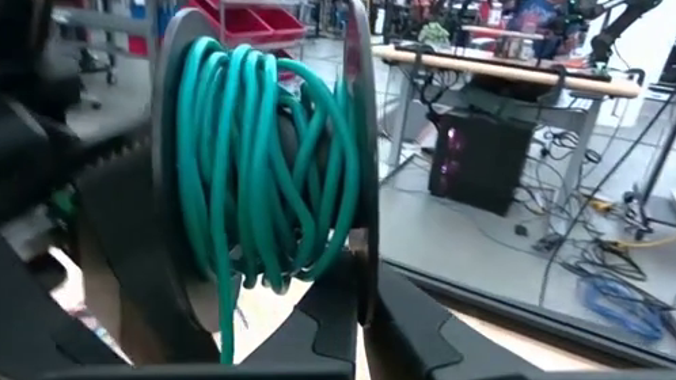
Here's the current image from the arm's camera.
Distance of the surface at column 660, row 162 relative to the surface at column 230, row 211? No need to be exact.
The distance of the surface at column 230, row 211 from the surface at column 660, row 162 is about 2.9 m.
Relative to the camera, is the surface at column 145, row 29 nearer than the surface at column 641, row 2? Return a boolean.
false
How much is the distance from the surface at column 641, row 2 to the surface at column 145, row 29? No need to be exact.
A straight line from the surface at column 641, row 2 to the surface at column 145, row 29 would be 3.0 m long.
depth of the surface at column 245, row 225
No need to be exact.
By my estimate, the surface at column 245, row 225 is 0.1 m from the camera.
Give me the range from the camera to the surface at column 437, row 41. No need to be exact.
Seen from the camera, the surface at column 437, row 41 lies at a depth of 2.3 m.
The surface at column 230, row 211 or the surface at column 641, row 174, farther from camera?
Of the two, the surface at column 230, row 211 and the surface at column 641, row 174, the farther is the surface at column 641, row 174.
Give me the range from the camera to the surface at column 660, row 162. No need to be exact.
Looking through the camera, the surface at column 660, row 162 is about 2.4 m away.
